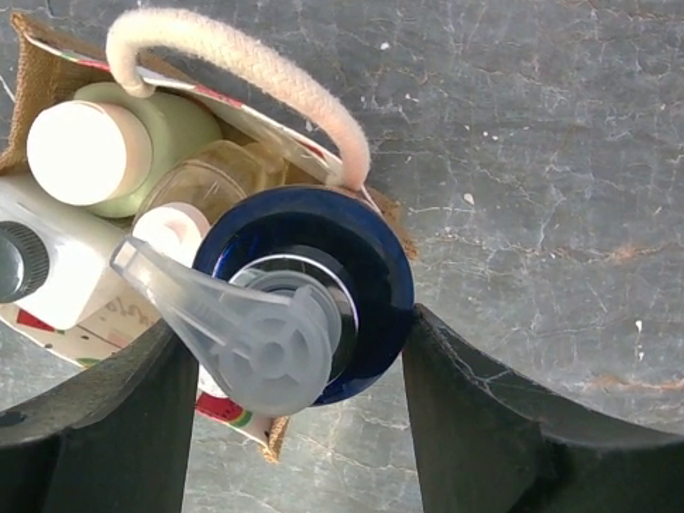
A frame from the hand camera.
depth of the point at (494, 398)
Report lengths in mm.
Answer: 87 mm
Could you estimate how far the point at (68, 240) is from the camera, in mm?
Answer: 245 mm
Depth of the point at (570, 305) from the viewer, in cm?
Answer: 42.1 cm
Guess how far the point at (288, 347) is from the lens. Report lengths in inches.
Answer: 4.3 in
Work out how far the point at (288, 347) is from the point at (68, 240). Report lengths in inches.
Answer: 7.1 in
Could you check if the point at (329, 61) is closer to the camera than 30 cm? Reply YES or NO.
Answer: NO
